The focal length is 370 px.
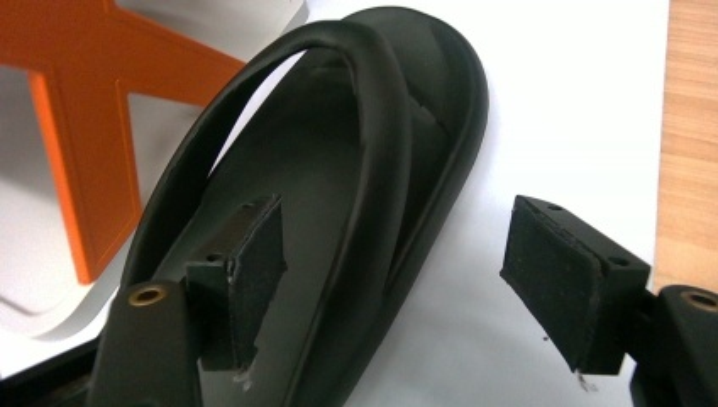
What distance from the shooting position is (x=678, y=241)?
179mm

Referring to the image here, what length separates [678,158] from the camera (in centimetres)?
20.0

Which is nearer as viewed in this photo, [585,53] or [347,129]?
[347,129]

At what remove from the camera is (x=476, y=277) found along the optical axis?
16.4cm

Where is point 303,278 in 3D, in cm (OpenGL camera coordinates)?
(-2.2, -3.0, -14.7)

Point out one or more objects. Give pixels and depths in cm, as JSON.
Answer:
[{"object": "black sandal", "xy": [339, 194], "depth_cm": 16.6}]

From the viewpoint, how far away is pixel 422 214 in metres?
0.151

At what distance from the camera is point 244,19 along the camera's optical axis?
0.253 m

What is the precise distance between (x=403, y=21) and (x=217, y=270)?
19.5cm

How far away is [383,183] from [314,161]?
0.187 feet

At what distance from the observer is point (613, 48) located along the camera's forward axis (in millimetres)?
224

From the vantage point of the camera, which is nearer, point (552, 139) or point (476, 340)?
point (476, 340)

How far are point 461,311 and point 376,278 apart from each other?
50 mm

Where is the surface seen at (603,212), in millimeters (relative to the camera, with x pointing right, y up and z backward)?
(116, -5, -173)

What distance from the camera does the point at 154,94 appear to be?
0.165 metres

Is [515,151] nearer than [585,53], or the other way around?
[515,151]

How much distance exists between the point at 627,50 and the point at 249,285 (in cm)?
26.0

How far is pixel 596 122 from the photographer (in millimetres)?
198
